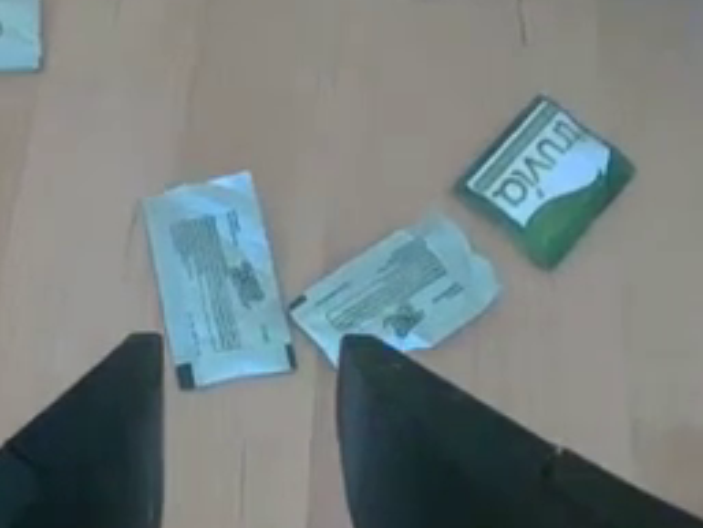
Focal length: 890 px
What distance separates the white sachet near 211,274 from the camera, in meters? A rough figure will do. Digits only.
0.26

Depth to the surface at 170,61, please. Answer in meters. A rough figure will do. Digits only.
0.29

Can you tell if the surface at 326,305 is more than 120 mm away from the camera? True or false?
true

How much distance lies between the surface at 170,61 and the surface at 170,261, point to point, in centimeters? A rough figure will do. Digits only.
7

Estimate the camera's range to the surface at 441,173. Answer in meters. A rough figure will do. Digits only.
0.30

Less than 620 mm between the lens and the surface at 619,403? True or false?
true

